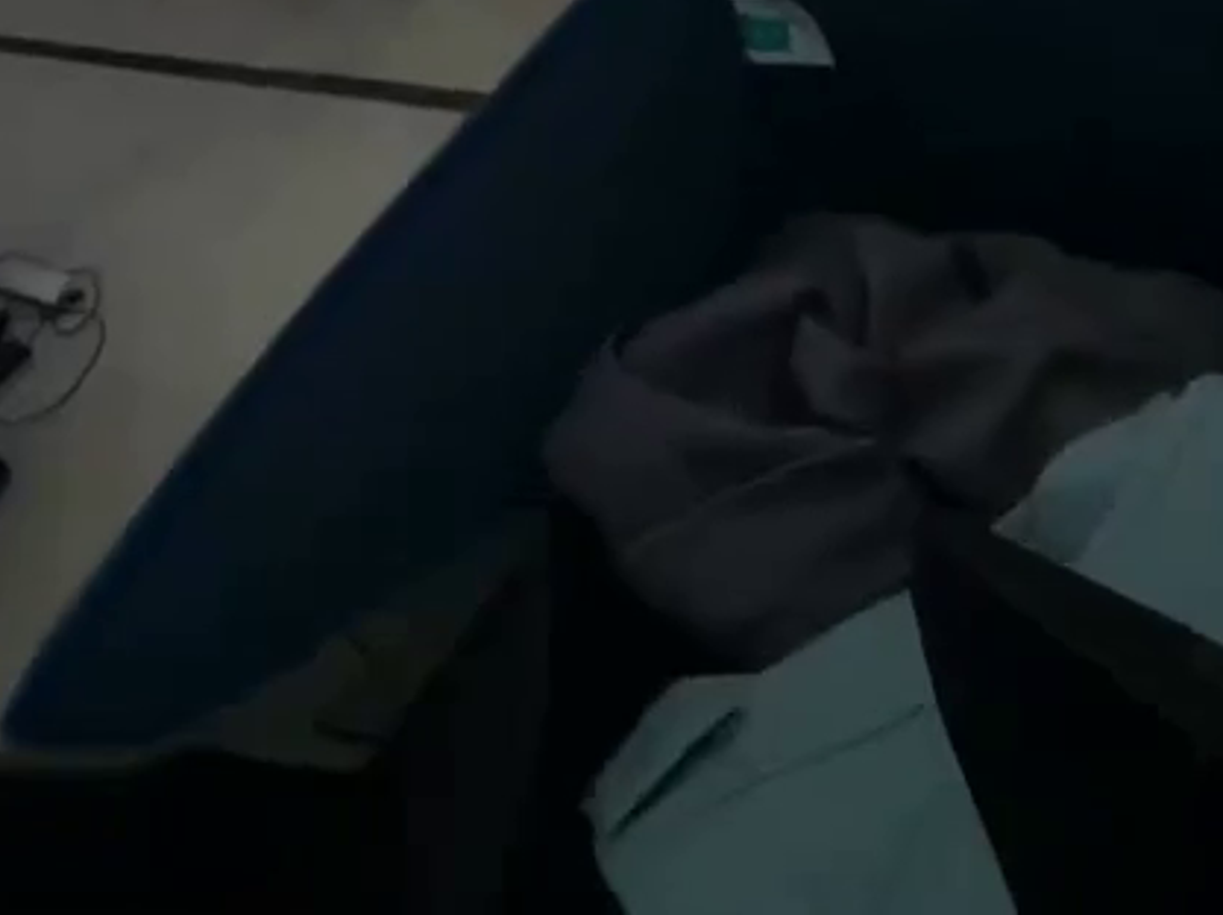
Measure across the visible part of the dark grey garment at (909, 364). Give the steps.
Physical size ~ 18.7 cm
Edges: (615, 549), (1077, 259)
Size in pixels = sqrt((1077 - 615)**2 + (549 - 259)**2) = 545 px
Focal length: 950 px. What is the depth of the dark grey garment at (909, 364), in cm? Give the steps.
Distance = focal length * physical size / size in pixels = 950 * 18.7 / 545 = 32.6 cm
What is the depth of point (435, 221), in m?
0.312
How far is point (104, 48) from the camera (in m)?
2.730
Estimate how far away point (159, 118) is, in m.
2.440
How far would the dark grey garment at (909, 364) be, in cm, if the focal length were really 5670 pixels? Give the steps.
Distance = focal length * physical size / size in pixels = 5670 * 18.7 / 545 = 194.5 cm
